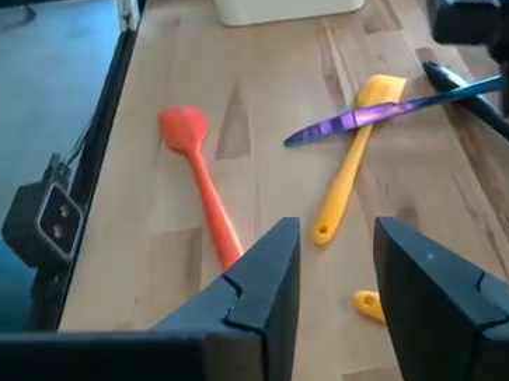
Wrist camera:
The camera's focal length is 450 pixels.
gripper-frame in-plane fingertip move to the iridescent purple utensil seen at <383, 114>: right 64 mm and down 53 mm
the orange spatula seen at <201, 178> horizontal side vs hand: left
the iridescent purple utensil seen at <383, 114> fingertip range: 310 mm
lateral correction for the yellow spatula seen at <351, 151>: right
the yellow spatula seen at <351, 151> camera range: 384 mm
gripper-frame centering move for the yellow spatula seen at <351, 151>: right 32 mm and down 77 mm
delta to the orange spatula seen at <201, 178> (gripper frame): left 94 mm, down 95 mm and forward 250 mm
